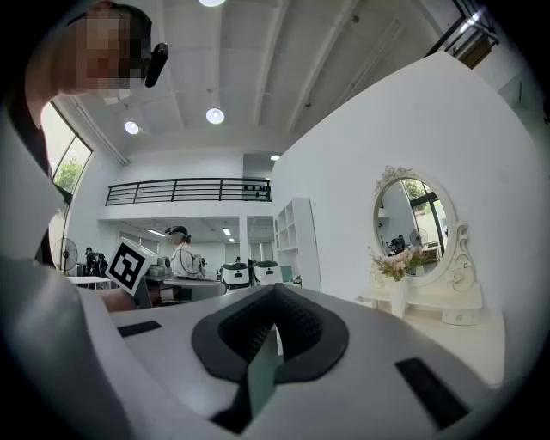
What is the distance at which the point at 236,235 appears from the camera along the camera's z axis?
5101 millimetres

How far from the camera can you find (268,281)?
2.363 meters

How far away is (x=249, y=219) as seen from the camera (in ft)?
12.030

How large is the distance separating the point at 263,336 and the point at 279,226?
6.665 ft

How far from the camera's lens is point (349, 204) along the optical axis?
1.024 meters

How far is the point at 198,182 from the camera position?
3405 millimetres

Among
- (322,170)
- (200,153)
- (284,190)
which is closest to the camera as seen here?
(322,170)

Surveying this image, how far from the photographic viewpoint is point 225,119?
3.831 metres

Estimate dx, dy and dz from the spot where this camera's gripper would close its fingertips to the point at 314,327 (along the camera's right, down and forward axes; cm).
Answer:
(2.8, 0.6, -4.8)

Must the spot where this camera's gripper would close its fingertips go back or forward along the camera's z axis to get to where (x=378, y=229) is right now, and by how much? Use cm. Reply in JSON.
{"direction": "forward", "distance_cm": 64.9}

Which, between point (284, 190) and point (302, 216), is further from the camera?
point (284, 190)

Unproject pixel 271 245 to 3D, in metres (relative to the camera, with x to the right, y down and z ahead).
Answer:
(-0.237, 1.137, 5.971)

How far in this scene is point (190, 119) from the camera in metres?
3.298

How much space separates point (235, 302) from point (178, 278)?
0.194 meters

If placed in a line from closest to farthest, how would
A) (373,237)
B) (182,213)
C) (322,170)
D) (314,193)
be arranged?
(373,237) < (322,170) < (314,193) < (182,213)

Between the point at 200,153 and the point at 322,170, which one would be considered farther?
the point at 200,153

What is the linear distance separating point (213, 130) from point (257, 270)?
193.66 inches

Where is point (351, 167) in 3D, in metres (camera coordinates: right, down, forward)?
(0.638, -0.460, 0.975)

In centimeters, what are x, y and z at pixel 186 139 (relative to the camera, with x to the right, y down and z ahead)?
(-313.2, -285.7, 359.2)

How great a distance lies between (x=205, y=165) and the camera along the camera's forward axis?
3.749 meters

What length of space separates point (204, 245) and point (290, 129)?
628.4 cm

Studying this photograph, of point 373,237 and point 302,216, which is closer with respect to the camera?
point 373,237

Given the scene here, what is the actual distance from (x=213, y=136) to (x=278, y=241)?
4405 mm

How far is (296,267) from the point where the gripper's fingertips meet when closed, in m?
1.953

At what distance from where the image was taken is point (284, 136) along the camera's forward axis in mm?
4662

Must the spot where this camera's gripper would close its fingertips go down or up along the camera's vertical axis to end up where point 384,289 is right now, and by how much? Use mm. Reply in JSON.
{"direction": "down", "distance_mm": 391}

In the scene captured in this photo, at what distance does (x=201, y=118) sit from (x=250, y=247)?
211.19 inches
